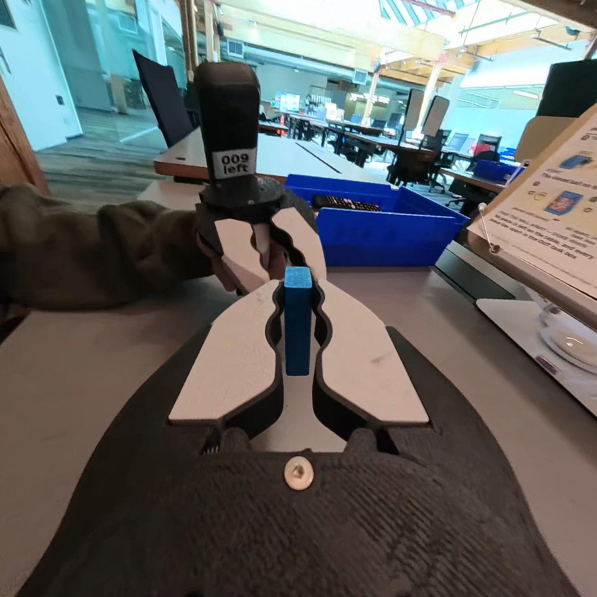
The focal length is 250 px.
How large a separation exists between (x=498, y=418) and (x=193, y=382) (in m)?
0.296

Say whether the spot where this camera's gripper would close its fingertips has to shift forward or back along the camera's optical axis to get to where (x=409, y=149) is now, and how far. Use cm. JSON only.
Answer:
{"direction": "forward", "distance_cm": 279.7}

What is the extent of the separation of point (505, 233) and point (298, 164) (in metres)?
0.817

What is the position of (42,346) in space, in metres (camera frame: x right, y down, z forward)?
(-0.236, 0.044, 0.231)

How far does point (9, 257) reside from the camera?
0.247 meters

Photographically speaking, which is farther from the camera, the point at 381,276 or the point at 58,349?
the point at 381,276

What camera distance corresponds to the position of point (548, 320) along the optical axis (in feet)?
1.269

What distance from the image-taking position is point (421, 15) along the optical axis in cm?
487.0

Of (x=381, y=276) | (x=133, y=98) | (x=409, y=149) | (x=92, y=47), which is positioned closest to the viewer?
(x=381, y=276)

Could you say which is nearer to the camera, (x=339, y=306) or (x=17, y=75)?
(x=339, y=306)

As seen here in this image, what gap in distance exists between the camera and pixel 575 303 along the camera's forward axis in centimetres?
24.4

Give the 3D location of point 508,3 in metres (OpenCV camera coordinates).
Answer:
(3.433, -4.816, 4.094)

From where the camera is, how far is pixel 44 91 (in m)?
3.369

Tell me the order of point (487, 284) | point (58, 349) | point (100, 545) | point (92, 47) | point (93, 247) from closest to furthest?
point (100, 545) → point (58, 349) → point (93, 247) → point (487, 284) → point (92, 47)

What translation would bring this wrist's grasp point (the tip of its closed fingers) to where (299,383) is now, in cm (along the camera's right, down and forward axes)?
(0.0, 9.0, 9.7)

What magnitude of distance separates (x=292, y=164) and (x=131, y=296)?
2.763 ft

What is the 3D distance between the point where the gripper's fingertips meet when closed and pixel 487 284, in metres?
0.489

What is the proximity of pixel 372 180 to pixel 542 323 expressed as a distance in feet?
2.306

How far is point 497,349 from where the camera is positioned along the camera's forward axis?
32.7 cm

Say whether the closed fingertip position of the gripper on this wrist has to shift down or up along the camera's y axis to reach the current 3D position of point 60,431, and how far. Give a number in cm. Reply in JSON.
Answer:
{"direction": "down", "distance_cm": 10.3}

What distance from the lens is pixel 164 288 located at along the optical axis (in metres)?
0.292

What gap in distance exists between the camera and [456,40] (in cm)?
499.6

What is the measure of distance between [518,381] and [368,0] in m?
7.191

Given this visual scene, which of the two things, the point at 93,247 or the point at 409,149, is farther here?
the point at 409,149

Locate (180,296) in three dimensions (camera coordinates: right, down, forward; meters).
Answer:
(-0.149, -0.003, 0.315)

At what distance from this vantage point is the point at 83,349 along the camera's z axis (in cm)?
23.5

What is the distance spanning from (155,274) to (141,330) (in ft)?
0.203
